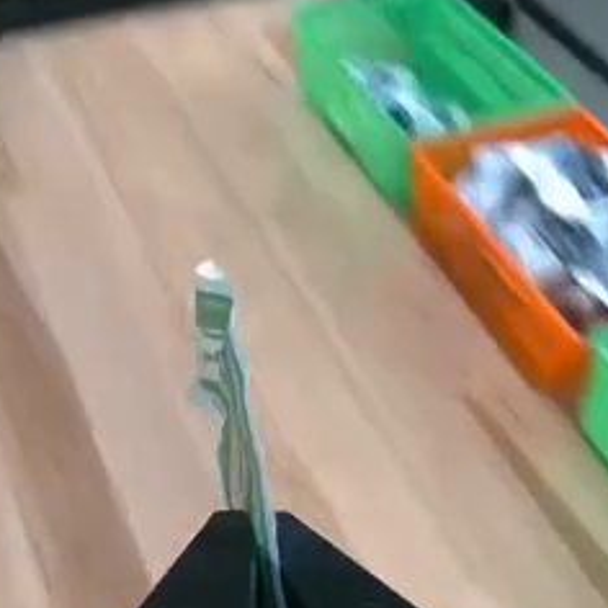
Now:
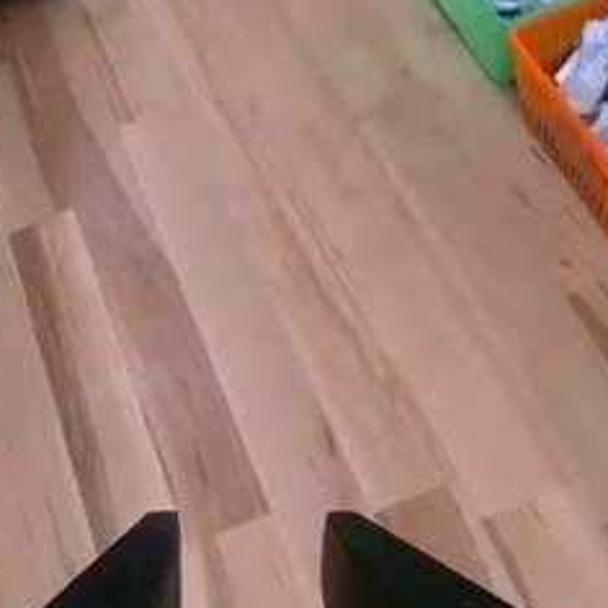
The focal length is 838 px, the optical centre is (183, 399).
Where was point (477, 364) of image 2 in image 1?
[383, 461]
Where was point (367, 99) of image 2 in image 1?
[265, 202]
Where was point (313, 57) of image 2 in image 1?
[212, 159]
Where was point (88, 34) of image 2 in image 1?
out of view
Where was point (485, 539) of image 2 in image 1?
out of view
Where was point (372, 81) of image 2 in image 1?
[270, 187]
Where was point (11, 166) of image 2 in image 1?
out of view
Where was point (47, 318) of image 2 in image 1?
out of view
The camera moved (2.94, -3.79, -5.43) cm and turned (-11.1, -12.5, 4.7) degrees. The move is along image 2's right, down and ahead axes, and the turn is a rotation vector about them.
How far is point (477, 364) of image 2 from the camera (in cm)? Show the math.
Same point in image 1: (383, 461)
Lens distortion: small
Corrected for the turn = (383, 461) rotated by (11.1, 12.5, -4.7) degrees = (591, 270)
Shift in x = 591 − 477 = 114 px
Pixels from centre = 591 − 183 = 408 px
Depth = (focal length × move right − pixels from centre × move ahead) ÷ shift = (838 × 2.94 − 408 × (-5.43)) ÷ 114 = (2463.72 − (-2215.44)) ÷ 114 = 4679.16 ÷ 114 = 41.0 cm
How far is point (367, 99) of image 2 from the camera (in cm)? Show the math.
Same point in image 1: (265, 202)
Lens distortion: small
Corrected for the turn = (265, 202) rotated by (11.1, 12.5, -4.7) degrees = (444, -10)
Shift in y = -10 − 99 = -109 px
Pixels from centre = -10 − 399 = -409 px
Depth = (focal length × move down − pixels from centre × move ahead) ÷ shift = (838 × (-3.79) − (-409) × (-5.43)) ÷ (-109) = (-3176.02 − 2220.87) ÷ (-109) = -5396.89 ÷ (-109) = 49.5 cm
